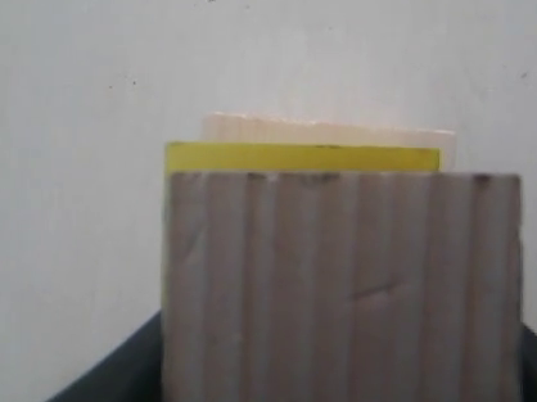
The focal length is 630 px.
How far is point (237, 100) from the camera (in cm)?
27.3
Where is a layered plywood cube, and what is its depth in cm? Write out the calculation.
Position in the image: (343, 324)
Edges: (165, 344), (517, 344)
Span in pixels = 517 − 165 = 352 px
Real span ≈ 4.9 cm
Depth = focal length × real span ÷ span in pixels = 630 × 4.9 ÷ 352 = 8.8 cm
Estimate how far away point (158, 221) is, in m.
0.272
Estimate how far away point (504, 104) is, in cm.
27.6
